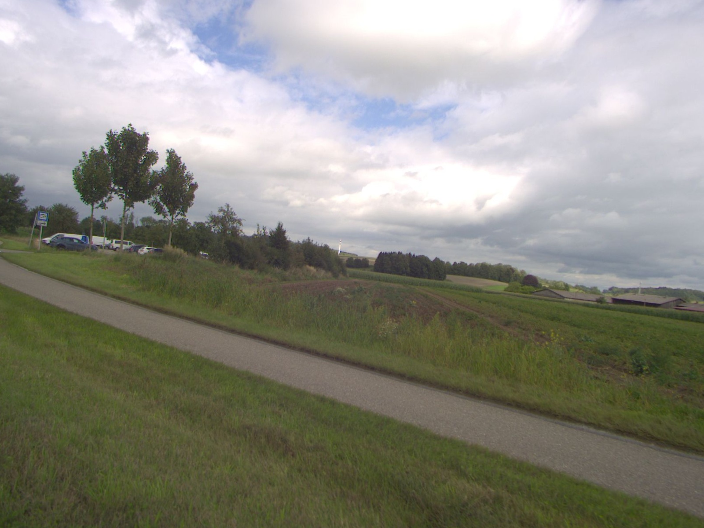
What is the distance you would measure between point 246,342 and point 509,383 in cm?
511

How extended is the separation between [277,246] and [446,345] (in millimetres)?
47941

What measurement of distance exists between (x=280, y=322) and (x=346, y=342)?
2.31m

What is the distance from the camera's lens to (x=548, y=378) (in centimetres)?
792

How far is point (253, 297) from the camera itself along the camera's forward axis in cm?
1307

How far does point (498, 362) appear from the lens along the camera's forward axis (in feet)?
27.8

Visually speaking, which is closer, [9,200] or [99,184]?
[99,184]

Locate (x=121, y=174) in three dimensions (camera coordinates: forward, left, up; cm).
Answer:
(2214, 1198, 448)

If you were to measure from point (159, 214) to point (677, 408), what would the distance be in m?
30.0

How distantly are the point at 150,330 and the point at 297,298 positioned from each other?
15.3 feet

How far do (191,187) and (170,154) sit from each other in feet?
8.31

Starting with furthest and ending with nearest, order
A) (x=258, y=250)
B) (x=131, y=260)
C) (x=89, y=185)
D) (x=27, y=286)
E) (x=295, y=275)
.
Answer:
(x=295, y=275)
(x=258, y=250)
(x=89, y=185)
(x=131, y=260)
(x=27, y=286)

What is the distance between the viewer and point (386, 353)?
9161 millimetres

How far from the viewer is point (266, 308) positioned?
478 inches

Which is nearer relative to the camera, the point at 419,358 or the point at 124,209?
the point at 419,358

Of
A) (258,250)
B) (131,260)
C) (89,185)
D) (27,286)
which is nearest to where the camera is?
(27,286)

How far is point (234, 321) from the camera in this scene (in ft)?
35.7

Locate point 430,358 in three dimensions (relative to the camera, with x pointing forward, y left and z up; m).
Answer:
(8.89, -1.59, -1.87)

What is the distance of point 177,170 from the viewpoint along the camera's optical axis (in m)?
30.0

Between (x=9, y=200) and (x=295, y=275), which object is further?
(x=9, y=200)

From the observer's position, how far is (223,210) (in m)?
38.1

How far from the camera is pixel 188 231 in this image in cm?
5286

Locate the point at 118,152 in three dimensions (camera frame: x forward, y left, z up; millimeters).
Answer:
(22380, 12298, 5604)
